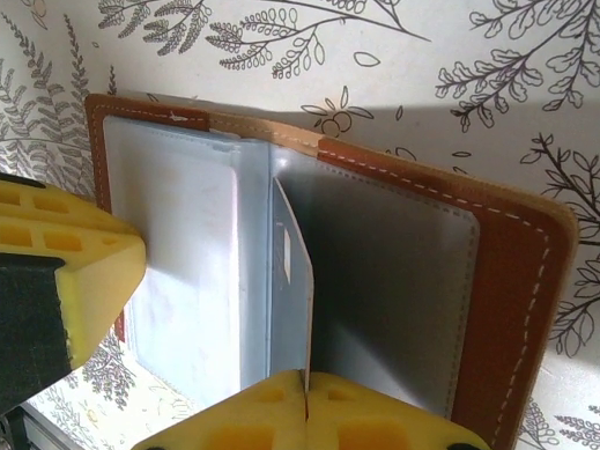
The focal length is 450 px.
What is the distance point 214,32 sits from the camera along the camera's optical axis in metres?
0.124

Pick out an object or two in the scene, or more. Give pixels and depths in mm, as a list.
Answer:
- thin upright sleeve leaf (295,280): 118 mm

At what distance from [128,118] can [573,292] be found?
0.444ft

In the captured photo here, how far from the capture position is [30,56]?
17.7 centimetres

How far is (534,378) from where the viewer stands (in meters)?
0.099

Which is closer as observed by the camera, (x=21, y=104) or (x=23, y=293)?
(x=23, y=293)

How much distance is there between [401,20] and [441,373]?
8.0 centimetres

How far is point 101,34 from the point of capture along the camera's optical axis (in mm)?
150

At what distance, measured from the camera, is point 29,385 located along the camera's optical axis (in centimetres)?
12.3

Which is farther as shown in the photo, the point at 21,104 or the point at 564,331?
the point at 21,104

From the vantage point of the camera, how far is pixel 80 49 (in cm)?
15.8

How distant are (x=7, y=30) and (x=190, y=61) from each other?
0.103 meters

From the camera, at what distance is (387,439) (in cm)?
7.1

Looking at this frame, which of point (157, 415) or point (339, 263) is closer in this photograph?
point (339, 263)

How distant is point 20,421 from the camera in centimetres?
31.5

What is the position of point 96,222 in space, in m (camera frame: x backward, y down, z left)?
(-0.143, -0.001, 0.065)

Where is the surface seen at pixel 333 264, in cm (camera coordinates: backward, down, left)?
(-11.6, 1.0, -0.9)

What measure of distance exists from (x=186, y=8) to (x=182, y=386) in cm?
12.7
